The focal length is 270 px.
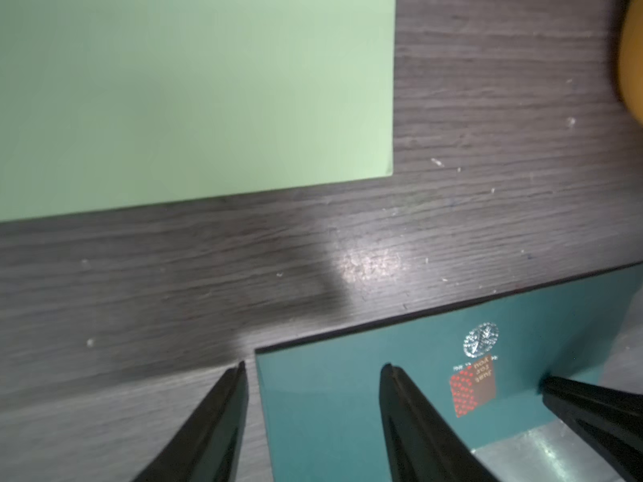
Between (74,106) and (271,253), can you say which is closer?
(74,106)

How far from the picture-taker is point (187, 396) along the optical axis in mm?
101

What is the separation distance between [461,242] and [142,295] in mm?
120

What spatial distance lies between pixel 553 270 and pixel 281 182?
0.14m

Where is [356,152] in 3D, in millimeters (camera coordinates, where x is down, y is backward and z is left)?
(-27, -86, -11)

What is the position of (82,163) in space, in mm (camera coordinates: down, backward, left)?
(-19, -66, 62)

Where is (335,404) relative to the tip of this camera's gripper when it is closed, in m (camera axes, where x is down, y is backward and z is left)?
(0.022, -0.029, -0.011)

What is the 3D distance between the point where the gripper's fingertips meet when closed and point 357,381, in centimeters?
3.8

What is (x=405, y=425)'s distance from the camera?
0.248 ft

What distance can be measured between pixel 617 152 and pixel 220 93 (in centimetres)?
16.5

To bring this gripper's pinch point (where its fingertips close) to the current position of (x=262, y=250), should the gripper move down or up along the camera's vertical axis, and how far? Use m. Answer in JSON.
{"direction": "up", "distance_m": 0.045}

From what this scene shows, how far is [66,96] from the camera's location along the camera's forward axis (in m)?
0.06

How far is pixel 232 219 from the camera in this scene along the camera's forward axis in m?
0.08

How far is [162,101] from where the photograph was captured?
6.7cm

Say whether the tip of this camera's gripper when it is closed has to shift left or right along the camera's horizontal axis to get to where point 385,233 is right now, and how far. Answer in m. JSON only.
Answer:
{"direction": "right", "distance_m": 0.029}

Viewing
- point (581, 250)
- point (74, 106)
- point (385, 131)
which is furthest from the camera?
point (581, 250)

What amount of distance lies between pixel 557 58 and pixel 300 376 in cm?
14.7

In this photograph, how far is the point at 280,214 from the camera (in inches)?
3.44

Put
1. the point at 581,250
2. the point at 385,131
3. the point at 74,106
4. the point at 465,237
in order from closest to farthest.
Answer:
the point at 74,106 → the point at 385,131 → the point at 465,237 → the point at 581,250

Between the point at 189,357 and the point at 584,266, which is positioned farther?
the point at 584,266

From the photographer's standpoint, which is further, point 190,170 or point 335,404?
point 335,404

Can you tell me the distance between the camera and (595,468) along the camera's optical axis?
249mm

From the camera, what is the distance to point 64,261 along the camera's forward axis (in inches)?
2.86

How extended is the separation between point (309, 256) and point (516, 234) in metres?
0.09

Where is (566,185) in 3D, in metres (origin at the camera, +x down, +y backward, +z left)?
(-0.023, -0.122, -0.105)

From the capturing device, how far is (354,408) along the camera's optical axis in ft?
0.43

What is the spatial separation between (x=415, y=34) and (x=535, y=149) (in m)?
0.07
